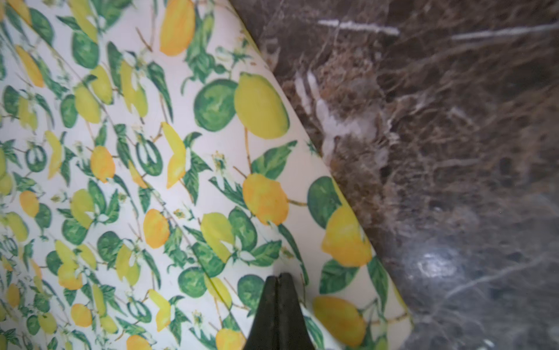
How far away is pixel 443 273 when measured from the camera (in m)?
0.078

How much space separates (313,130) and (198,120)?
0.056 metres

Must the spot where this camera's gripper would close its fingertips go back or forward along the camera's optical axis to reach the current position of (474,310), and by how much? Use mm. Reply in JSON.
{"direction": "back", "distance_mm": 17}

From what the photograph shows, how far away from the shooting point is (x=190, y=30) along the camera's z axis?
0.290 feet

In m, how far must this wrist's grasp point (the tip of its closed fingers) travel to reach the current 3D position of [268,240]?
0.020

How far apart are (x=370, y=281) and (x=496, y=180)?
0.191ft

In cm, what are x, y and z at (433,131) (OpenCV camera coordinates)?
(5.7, -1.5, 7.2)

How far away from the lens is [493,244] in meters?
0.072

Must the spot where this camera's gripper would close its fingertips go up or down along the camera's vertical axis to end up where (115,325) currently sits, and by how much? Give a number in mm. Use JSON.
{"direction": "down", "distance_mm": 64}

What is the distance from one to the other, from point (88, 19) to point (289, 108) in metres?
0.124

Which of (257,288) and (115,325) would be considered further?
(115,325)

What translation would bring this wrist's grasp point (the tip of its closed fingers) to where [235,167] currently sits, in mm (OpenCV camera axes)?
(-20, -53, 0)

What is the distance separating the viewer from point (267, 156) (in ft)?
0.295

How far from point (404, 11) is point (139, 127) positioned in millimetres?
134

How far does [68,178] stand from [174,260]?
0.105 meters

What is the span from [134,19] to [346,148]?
0.119m

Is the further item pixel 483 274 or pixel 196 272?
pixel 196 272

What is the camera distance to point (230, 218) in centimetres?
10.1

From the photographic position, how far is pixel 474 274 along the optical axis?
0.075 metres

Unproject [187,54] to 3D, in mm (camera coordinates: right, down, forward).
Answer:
(-43, -52, 91)

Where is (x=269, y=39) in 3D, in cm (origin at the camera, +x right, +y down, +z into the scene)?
(-0.4, -5.5, 8.6)

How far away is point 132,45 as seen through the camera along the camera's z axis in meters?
0.100

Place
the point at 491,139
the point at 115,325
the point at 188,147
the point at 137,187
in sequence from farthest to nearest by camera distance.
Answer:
the point at 115,325
the point at 137,187
the point at 188,147
the point at 491,139

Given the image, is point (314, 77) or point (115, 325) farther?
point (115, 325)

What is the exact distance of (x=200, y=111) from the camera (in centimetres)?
9.4

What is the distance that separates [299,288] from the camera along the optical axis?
93 mm

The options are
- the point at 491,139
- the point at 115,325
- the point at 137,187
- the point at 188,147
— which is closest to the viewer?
the point at 491,139
